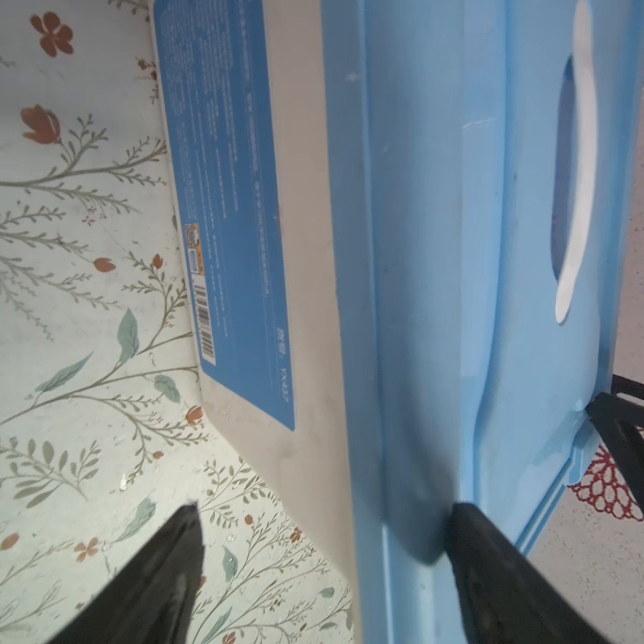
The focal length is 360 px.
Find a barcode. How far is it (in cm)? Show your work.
Position in the image: (197, 287)
Edge pixels: (199, 284), (209, 361)
Span in the image = sqrt((209 - 199)^2 + (361 - 284)^2) = 78 px
Physical span: about 4.1 cm
Depth = focal length * physical span / span in the image = 360 * 4.1 / 78 = 18.9 cm
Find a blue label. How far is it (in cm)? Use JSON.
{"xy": [211, 45], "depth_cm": 14.0}
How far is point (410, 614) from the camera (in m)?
0.094
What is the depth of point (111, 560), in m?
0.218
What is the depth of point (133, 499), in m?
0.220
